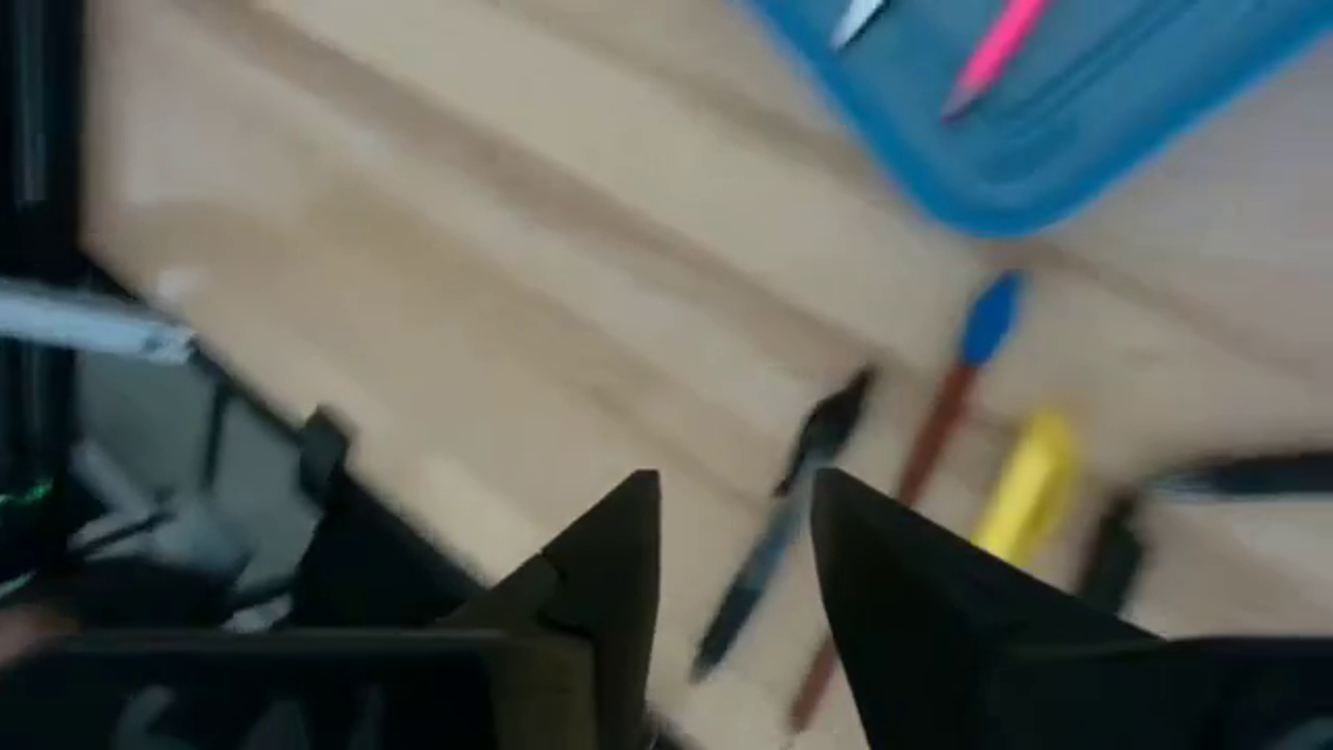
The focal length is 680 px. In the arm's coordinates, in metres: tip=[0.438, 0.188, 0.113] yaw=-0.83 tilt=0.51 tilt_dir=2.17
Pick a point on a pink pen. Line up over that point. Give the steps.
Pink pen: at (984, 65)
Where the gripper would land: (878, 352)
Error right in the picture: about 0.019 m
Error up in the picture: about 0.075 m
Picture right, in the arm's axes = (cos(yaw), sin(yaw)) = (cos(-0.83), sin(-0.83)) = (0.675, -0.738)
Picture up, in the arm's axes = (-sin(yaw), cos(yaw)) = (0.738, 0.675)
Move = error right * picture right + error up * picture up = 0.019 * (0.675, -0.738) + 0.075 * (0.738, 0.675) = (0.068, 0.037) m
New position = tip + move = (0.438, 0.188) + (0.068, 0.037) = (0.506, 0.225) m
Distance to move = sqrt(0.068^2 + 0.037^2) = 0.077 m
Lined up already (within 0.02 m)? 0.077 >= 0.02, so no
